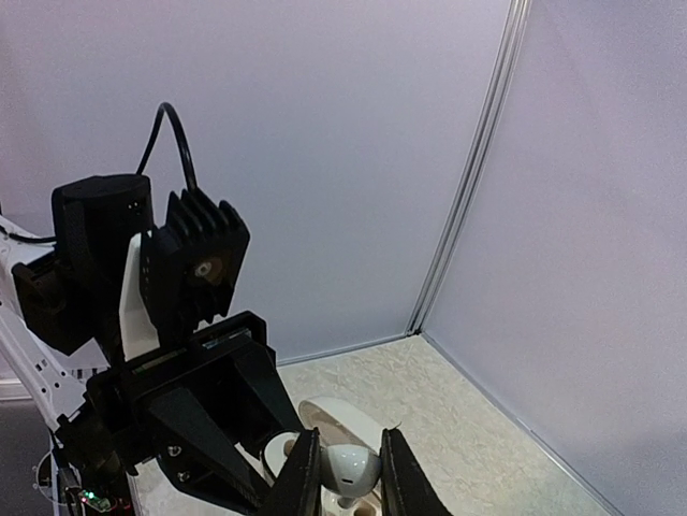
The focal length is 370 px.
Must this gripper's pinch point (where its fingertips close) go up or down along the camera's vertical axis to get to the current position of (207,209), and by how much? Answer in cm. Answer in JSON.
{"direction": "up", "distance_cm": 6.9}

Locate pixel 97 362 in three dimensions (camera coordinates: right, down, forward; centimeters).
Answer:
(-44.8, 19.2, 53.8)

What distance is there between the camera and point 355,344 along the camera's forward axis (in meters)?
0.874

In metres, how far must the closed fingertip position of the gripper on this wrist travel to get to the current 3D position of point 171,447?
0.089

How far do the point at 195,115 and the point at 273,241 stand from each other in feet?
0.825

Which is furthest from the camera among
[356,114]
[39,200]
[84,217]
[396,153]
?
[396,153]

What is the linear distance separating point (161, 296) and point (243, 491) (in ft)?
0.261

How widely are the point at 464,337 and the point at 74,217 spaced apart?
0.837 m

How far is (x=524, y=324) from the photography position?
0.705 m

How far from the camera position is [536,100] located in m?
0.644

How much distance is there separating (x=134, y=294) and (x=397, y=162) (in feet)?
2.003

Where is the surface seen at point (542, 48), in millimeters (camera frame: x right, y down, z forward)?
(414, -435, 606)

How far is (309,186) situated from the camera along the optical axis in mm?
605

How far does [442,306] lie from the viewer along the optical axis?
902 mm

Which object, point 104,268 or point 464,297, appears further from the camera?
point 464,297

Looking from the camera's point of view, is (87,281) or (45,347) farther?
(45,347)

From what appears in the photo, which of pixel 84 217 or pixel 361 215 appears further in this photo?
pixel 361 215

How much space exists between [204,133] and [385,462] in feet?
1.629

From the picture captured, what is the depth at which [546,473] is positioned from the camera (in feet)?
1.813

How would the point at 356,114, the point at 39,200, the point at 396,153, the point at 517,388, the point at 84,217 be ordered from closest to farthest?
1. the point at 84,217
2. the point at 39,200
3. the point at 356,114
4. the point at 396,153
5. the point at 517,388

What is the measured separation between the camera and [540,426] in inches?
25.84

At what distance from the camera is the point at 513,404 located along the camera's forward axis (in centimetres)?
71.9

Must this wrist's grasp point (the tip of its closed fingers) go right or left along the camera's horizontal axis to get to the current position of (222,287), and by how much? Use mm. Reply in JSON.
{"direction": "left", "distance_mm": 48}

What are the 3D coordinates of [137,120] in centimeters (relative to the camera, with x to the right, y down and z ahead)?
(-27.6, -18.0, 41.2)

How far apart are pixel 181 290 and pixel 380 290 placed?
0.729m

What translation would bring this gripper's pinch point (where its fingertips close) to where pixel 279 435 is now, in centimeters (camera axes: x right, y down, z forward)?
(-2.6, 1.4, 3.1)

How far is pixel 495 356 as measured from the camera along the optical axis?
2.517ft
